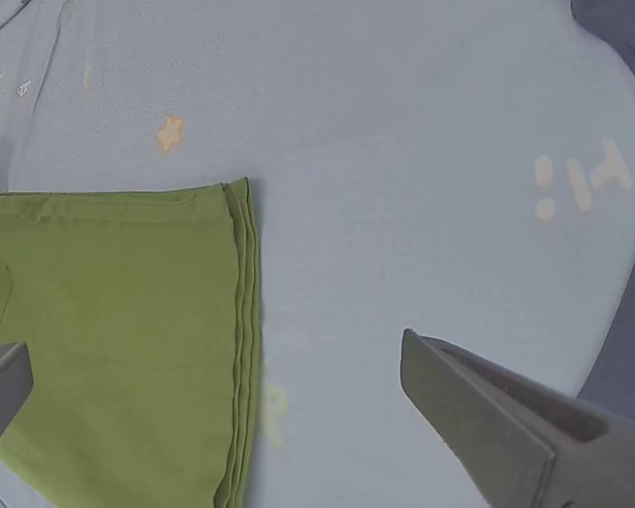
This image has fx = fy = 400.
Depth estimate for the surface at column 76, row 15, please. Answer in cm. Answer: 48.7 centimetres
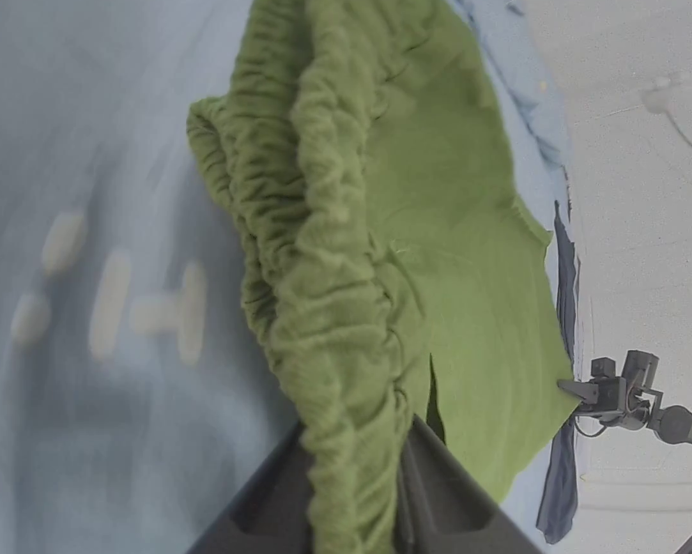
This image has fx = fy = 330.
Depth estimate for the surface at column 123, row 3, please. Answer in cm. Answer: 7.3 centimetres
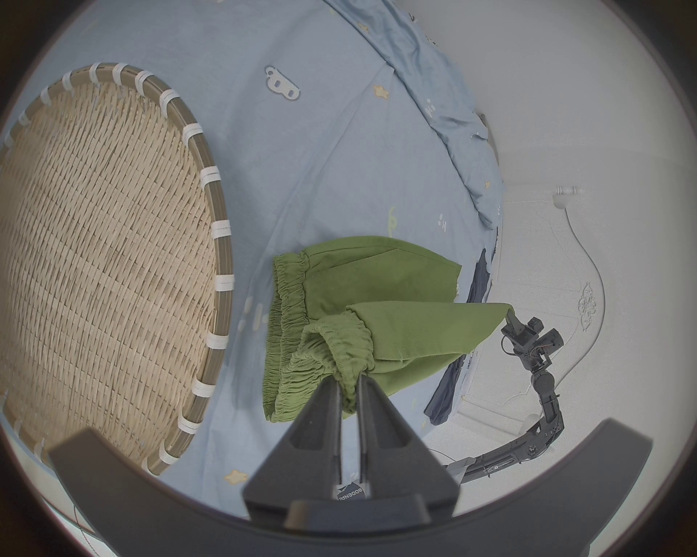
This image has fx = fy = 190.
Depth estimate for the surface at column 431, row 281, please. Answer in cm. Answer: 37.2 centimetres
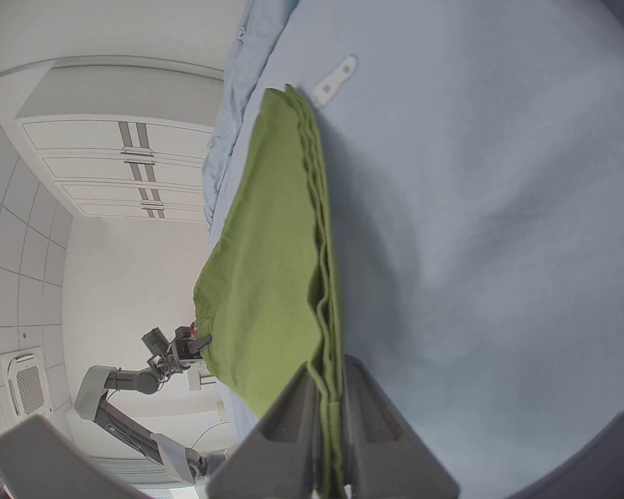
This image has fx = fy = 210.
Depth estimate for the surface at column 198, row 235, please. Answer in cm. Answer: 284.4 centimetres
